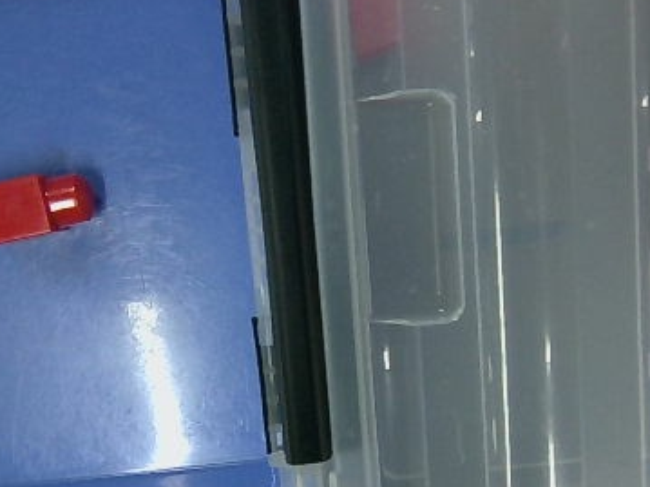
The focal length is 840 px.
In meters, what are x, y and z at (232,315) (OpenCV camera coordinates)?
(-0.053, 0.042, 0.481)

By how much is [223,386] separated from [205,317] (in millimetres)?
41

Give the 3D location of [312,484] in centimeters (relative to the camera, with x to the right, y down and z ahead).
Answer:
(-0.5, 9.1, 31.0)

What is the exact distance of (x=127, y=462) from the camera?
484mm

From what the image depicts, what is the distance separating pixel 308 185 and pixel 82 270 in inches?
8.63

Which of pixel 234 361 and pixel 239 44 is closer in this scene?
pixel 239 44

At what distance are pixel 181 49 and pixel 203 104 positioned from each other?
0.031 meters

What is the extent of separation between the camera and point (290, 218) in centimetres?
30.6

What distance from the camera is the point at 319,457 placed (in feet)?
1.004

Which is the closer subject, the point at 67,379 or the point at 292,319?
the point at 292,319

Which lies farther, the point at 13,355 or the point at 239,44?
the point at 13,355

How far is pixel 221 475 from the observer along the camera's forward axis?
0.479 metres

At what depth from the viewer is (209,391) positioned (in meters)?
0.482

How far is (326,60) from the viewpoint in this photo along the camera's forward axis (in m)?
0.308

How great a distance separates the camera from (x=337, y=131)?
308 millimetres

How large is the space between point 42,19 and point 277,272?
25.1 cm

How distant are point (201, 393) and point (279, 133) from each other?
22.5cm

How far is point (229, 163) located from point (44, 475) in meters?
0.210

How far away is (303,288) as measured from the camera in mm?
308

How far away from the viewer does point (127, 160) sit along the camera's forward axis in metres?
0.477

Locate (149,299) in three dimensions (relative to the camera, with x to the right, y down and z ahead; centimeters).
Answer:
(-10.0, 3.2, 48.0)
